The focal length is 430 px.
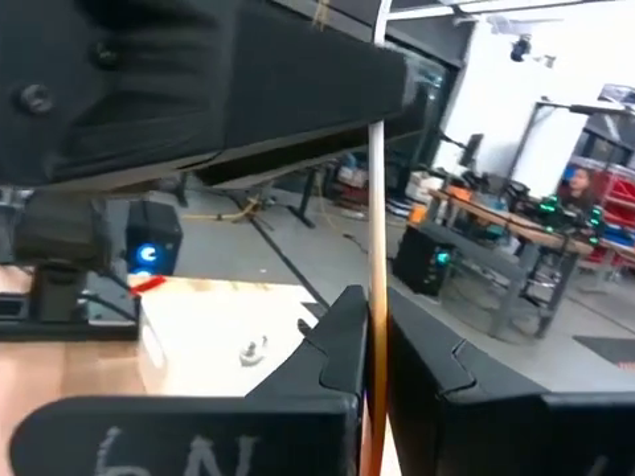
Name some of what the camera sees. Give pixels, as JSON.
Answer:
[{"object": "orange-handled spoon", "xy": [377, 185]}]

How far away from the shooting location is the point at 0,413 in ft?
1.264

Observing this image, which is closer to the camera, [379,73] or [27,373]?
[379,73]

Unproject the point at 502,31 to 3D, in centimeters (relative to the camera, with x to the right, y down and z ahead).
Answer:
(204.5, -229.2, 461.7)

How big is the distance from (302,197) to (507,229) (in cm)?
272.9

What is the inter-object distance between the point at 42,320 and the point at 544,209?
3596 millimetres

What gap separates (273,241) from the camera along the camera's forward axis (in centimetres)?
389.1

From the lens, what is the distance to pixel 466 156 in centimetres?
458.4

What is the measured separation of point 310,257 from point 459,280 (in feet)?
4.396

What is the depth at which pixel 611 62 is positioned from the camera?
4270 mm

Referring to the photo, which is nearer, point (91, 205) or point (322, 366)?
point (322, 366)

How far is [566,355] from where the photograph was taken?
3.145 metres

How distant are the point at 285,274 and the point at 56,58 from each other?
314.9cm

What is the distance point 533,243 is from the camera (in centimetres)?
312.1

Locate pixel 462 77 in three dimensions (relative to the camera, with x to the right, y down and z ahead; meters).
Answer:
(1.669, -1.848, 4.840)

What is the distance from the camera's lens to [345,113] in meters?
0.085

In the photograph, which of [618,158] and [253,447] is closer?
[253,447]

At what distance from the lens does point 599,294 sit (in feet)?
16.651
